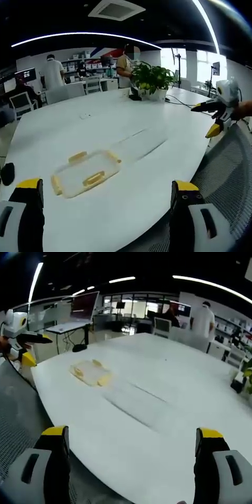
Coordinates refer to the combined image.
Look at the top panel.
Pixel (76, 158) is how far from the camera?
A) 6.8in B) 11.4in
B
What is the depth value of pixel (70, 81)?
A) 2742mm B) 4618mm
B
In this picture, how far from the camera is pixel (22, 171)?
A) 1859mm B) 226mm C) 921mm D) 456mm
B
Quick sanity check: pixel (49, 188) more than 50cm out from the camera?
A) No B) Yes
A
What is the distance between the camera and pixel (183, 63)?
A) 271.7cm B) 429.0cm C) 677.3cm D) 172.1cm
B
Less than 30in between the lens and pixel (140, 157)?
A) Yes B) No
A
